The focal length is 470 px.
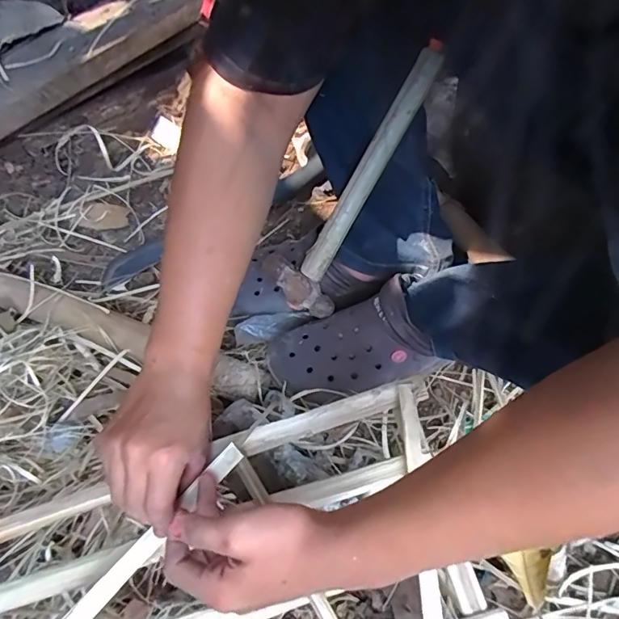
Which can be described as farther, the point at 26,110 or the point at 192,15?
the point at 192,15

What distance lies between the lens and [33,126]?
2.363 feet

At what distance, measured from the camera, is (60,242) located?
2.271 feet

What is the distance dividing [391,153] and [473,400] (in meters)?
0.273

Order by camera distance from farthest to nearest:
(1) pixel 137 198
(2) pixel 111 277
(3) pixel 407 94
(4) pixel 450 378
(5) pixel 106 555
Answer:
(1) pixel 137 198 → (2) pixel 111 277 → (4) pixel 450 378 → (3) pixel 407 94 → (5) pixel 106 555

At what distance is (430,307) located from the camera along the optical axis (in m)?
0.460

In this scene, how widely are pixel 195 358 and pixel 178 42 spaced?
2.265 feet

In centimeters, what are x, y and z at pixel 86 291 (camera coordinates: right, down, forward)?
(-30.1, -2.5, 64.0)

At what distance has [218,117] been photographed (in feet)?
1.069

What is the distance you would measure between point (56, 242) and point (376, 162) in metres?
0.488

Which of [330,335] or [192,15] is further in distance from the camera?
[192,15]

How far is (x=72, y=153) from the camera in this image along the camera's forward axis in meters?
0.747

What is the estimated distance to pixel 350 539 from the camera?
0.269 meters

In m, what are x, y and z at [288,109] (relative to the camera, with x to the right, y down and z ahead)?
(-0.015, -0.143, 0.338)

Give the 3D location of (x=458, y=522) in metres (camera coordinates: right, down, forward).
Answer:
(0.074, 0.106, 0.236)

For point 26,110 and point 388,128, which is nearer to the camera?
point 388,128

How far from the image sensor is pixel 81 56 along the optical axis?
704 mm

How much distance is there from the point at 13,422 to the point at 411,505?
41.9cm

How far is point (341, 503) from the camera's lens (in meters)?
0.397

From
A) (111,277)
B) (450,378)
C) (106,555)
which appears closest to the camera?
(106,555)

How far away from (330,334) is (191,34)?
634mm

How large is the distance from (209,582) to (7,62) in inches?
31.24

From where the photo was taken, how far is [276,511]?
297 mm
